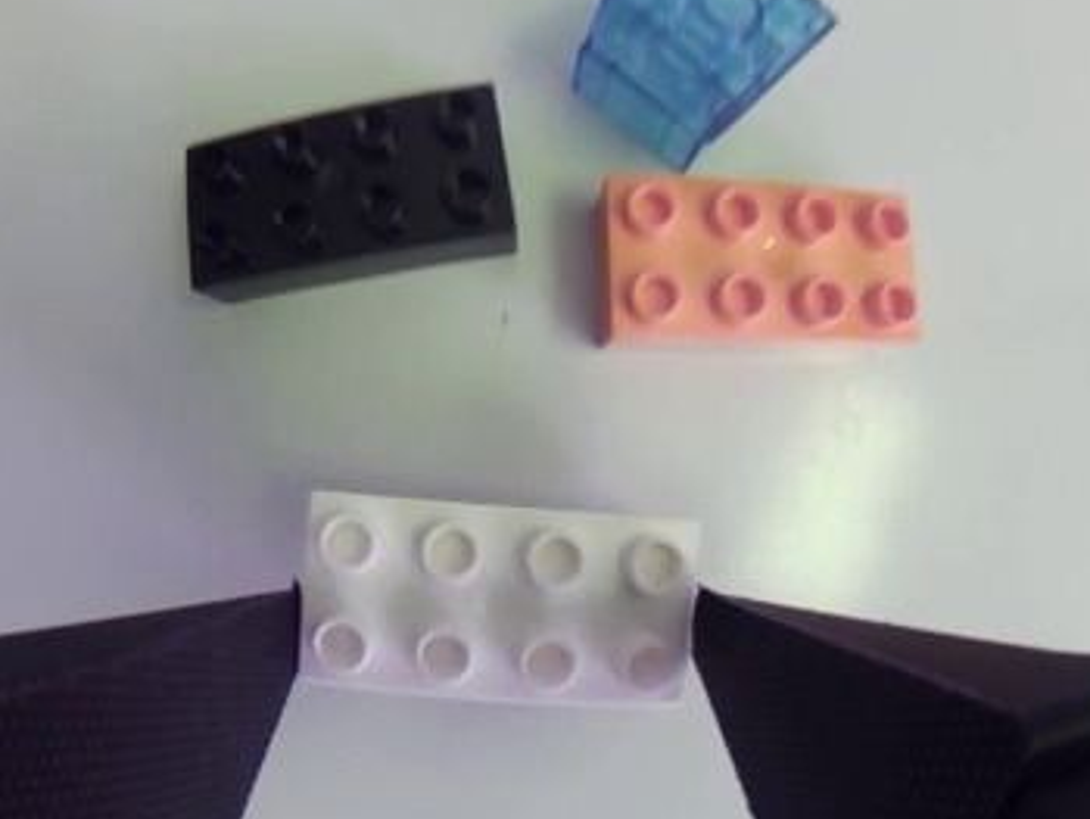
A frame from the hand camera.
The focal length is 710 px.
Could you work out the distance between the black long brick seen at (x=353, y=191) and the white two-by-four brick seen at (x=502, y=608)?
~8 centimeters.
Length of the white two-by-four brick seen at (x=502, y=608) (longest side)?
~6 centimeters.
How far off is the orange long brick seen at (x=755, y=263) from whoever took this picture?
~12 centimeters.
